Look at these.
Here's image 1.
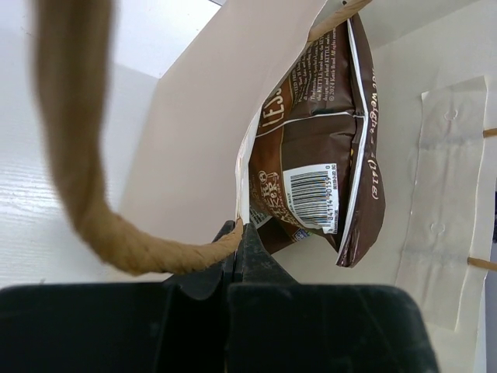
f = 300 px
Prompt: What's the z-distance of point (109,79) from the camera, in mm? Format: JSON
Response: {"value_mm": 344}

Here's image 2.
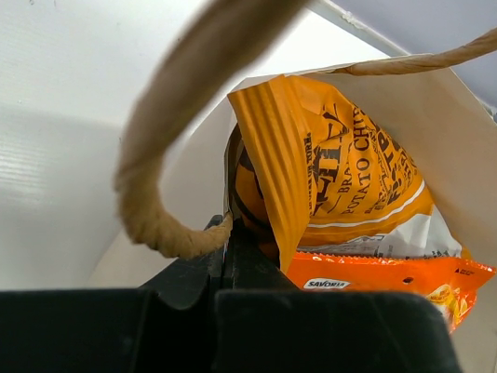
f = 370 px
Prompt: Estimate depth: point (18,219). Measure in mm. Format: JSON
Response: {"value_mm": 306}

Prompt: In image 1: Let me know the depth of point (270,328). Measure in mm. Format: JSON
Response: {"value_mm": 31}

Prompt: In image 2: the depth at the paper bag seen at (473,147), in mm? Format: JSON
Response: {"value_mm": 171}

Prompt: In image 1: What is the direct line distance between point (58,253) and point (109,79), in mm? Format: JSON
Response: {"value_mm": 197}

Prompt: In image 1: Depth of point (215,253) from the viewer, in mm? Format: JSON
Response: {"value_mm": 99}

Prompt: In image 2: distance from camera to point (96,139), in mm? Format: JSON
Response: {"value_mm": 344}

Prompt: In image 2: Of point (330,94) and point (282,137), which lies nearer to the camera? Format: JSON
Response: {"value": "point (282,137)"}

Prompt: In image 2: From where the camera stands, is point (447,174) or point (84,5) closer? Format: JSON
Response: {"value": "point (447,174)"}

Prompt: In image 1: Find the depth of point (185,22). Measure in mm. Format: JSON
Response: {"value_mm": 393}

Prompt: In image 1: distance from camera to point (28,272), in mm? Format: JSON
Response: {"value_mm": 297}

